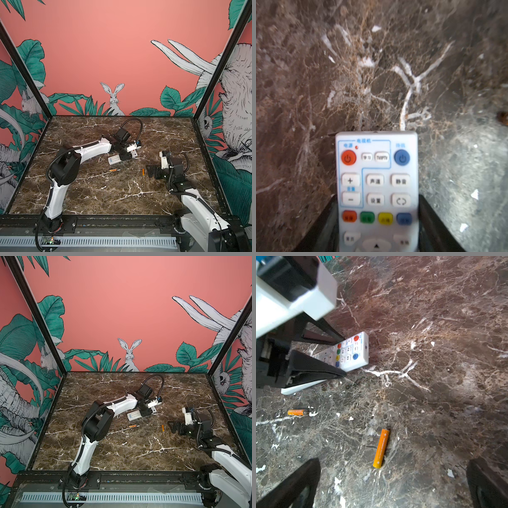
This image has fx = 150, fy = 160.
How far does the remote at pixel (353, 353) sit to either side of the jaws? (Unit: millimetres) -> Maybe 53mm left.
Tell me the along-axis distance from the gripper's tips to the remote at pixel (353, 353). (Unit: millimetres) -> I'd say 144mm.
